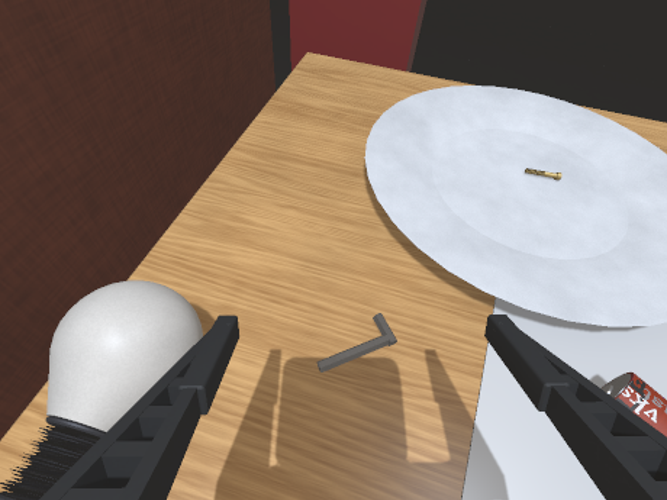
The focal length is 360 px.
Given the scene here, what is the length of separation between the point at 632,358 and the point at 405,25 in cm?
131.8

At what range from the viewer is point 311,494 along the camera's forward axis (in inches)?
5.89

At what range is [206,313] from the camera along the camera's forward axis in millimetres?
199

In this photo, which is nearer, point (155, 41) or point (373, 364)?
point (373, 364)

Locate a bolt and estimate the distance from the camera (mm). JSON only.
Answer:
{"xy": [544, 173], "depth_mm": 281}

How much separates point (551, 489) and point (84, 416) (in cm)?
19.2

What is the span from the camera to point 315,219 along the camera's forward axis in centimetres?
24.8

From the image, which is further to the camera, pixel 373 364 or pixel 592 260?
pixel 592 260

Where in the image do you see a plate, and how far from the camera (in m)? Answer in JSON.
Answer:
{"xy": [538, 226], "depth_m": 0.250}

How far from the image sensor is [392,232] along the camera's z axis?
0.805ft

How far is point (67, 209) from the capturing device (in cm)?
21.4

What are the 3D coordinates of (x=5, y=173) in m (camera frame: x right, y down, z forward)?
(-0.161, -0.038, 0.176)

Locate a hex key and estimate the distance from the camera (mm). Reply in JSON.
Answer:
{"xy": [361, 348], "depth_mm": 186}

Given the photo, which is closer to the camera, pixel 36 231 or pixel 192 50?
pixel 36 231

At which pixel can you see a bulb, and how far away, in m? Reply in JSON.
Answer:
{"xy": [102, 374], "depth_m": 0.128}

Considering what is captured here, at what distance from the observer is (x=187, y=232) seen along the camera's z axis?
0.23m

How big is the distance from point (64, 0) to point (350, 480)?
0.886 feet

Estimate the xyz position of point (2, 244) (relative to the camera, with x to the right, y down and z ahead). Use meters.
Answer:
(-0.169, -0.003, 0.183)

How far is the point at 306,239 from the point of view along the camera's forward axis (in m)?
0.24

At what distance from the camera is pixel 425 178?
27.1cm

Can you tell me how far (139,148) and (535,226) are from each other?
289 mm
